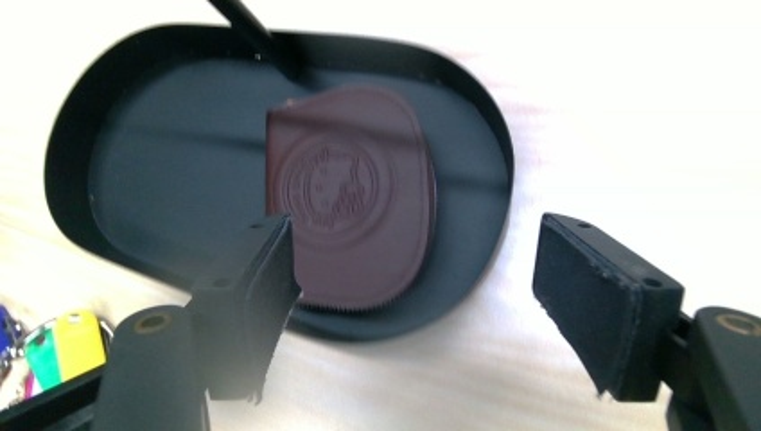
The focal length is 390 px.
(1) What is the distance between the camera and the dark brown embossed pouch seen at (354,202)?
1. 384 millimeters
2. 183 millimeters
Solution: 2
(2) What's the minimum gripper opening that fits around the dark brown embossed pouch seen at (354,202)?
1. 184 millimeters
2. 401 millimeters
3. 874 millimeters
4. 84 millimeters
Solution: 4
